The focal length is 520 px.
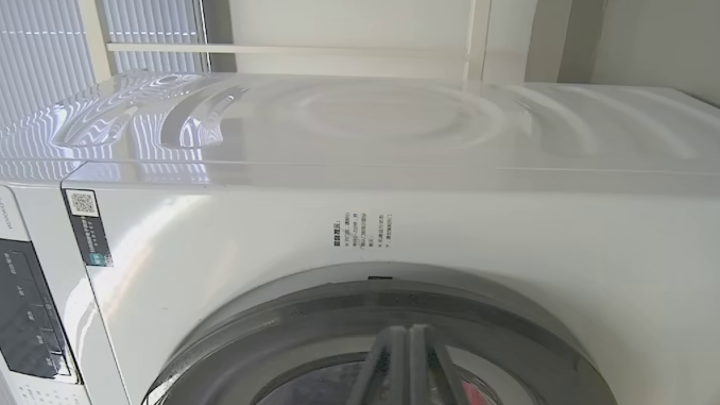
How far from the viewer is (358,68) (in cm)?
108.6

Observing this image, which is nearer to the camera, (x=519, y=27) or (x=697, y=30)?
(x=697, y=30)

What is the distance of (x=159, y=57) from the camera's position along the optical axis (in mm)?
1083

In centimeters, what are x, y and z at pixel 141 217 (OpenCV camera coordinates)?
(-16.4, 1.2, 39.8)

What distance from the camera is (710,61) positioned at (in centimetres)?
65.6

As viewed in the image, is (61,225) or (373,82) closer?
(61,225)

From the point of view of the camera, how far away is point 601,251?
0.39 meters

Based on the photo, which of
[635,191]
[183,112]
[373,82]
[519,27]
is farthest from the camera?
[519,27]

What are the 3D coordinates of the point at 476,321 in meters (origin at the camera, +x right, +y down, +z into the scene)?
(0.087, 0.089, 0.376)

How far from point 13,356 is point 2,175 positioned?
0.18 meters

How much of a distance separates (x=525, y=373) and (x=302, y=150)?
266mm

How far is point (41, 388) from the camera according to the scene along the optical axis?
0.49 meters

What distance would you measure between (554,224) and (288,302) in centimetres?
21.1

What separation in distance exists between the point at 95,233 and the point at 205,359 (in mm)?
130

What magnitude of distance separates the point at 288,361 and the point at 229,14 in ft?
2.74

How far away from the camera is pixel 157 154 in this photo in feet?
1.47

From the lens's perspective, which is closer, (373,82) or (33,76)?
(373,82)

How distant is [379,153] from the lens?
0.45 meters

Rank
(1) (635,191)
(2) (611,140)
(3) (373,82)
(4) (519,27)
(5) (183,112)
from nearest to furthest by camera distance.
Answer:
1. (1) (635,191)
2. (2) (611,140)
3. (5) (183,112)
4. (3) (373,82)
5. (4) (519,27)

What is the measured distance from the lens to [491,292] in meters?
0.39

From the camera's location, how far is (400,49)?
1.07 m

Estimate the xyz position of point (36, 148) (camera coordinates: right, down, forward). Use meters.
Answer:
(-0.280, -0.046, 0.466)

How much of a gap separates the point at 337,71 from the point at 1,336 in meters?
0.78
